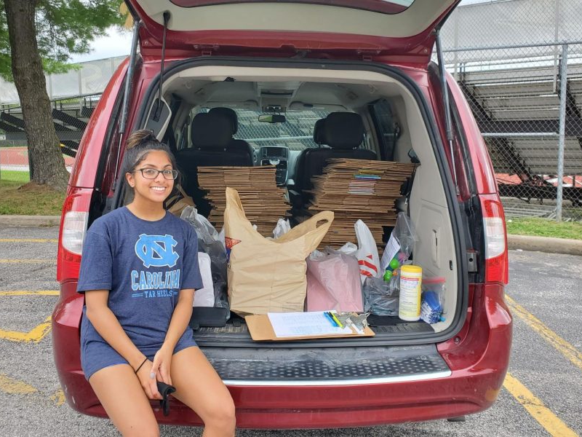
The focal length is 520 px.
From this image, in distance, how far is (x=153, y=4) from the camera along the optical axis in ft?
6.84

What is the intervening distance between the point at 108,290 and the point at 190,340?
37cm

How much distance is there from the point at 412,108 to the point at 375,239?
3.15ft

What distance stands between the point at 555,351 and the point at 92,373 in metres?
3.01

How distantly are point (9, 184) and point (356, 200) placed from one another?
1017cm

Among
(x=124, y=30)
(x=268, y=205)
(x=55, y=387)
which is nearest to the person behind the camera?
(x=55, y=387)

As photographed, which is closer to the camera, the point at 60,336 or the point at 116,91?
the point at 60,336

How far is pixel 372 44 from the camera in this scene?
2.39 metres

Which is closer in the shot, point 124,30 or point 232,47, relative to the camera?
point 232,47

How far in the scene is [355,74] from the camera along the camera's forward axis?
252 centimetres

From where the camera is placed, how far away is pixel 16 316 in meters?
3.89

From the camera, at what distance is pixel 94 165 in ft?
6.93

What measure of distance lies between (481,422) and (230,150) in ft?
8.44

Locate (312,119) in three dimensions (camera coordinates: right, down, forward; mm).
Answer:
(208, -963, 5044)

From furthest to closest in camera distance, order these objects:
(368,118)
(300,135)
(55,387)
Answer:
(300,135), (368,118), (55,387)

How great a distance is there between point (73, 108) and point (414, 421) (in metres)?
16.2

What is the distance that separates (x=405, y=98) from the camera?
277cm

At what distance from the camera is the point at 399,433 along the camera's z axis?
251cm

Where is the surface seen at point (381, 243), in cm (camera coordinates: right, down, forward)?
(60, 17, 345)

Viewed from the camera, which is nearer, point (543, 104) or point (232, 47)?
point (232, 47)

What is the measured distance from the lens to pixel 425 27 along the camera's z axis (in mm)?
2306

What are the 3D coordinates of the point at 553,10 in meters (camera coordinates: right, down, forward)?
(4.38, -3.46, 8.68)

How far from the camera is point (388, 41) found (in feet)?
7.86
